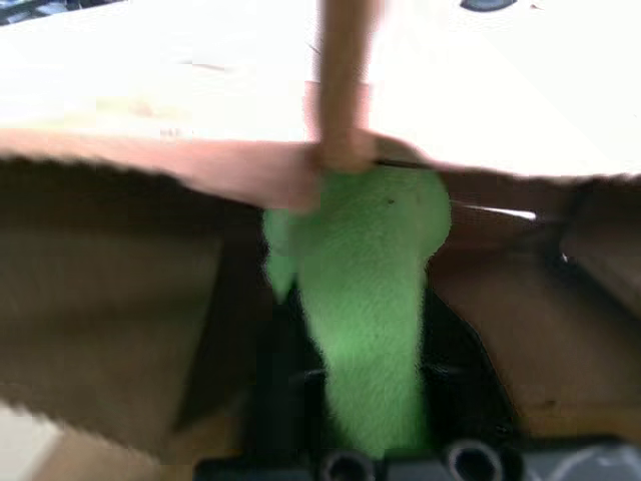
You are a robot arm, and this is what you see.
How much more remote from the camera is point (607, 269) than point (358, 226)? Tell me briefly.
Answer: by 6.1 centimeters
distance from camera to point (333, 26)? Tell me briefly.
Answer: Around 7.9 centimeters.
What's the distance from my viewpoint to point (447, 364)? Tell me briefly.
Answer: Depth: 6.0 centimeters.
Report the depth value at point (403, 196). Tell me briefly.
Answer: Close to 7.5 centimeters.
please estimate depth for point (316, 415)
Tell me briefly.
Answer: I'd estimate 6.8 centimeters.
